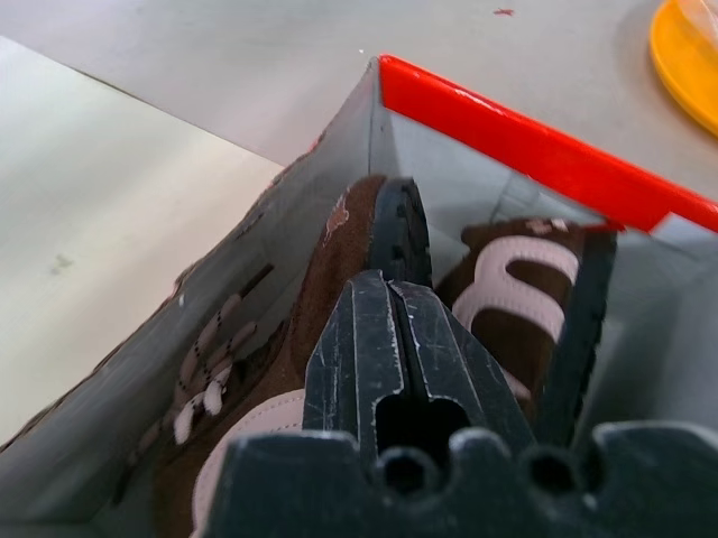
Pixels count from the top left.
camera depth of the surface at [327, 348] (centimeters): 7
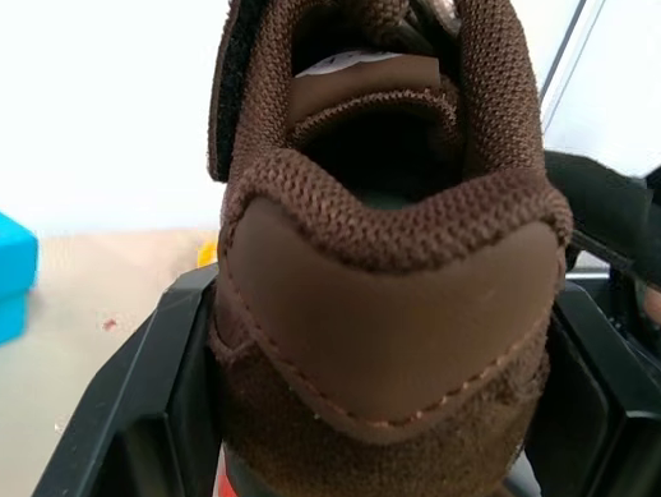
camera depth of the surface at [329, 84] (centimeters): 7
